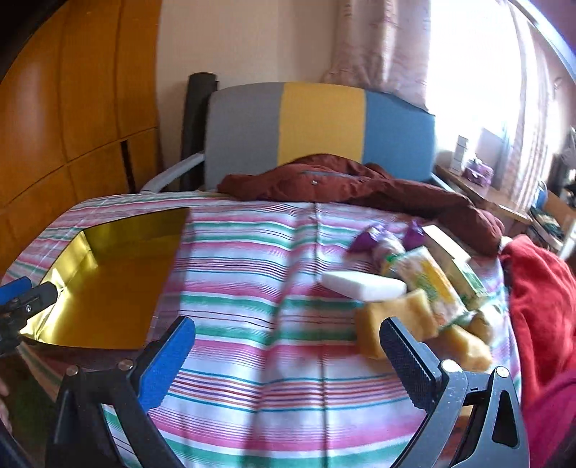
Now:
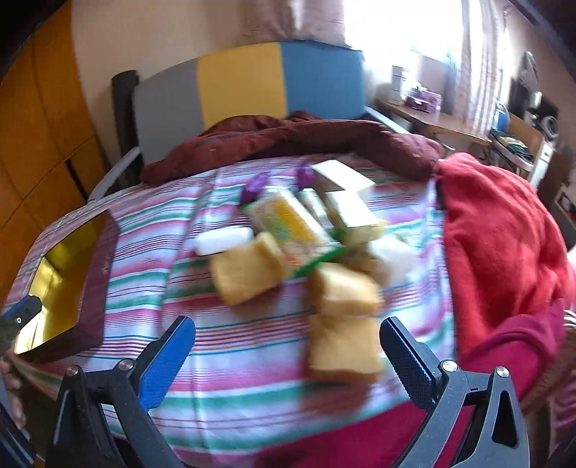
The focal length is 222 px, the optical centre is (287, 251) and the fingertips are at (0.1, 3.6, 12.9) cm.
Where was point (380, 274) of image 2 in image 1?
[488, 337]
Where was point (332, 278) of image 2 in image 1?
[468, 338]
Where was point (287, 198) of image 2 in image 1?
[431, 259]
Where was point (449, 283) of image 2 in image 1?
[517, 349]
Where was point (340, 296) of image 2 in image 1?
[474, 354]
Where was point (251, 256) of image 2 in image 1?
[405, 310]
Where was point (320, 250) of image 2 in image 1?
[457, 312]
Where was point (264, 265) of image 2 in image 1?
[416, 321]
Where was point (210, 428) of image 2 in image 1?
out of view
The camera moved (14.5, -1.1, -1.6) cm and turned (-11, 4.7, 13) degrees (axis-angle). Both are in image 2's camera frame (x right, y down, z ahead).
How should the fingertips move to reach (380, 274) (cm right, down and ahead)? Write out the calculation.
In image 1: (488, 337)
Lens distortion: too large to triangulate
Depth by eye: about 22.2 cm
Right of the camera: about 10.0 cm
Down from the camera: about 2.4 cm
Offset = (right, down, depth) - fingertips = (10.0, 2.4, 22.2) - (0.1, 3.6, 12.9) = (9.9, -1.2, 9.3) cm
Between the fingers? no
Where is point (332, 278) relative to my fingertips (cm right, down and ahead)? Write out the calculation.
In image 1: (468, 338)
Lens distortion: too large to triangulate
Depth by eye: about 20.2 cm
Right of the camera: about 4.3 cm
Down from the camera: about 2.5 cm
Offset = (right, down, depth) - fingertips = (4.3, 2.5, 20.2) - (0.1, 3.6, 12.9) = (4.2, -1.1, 7.3) cm
Between the fingers? no
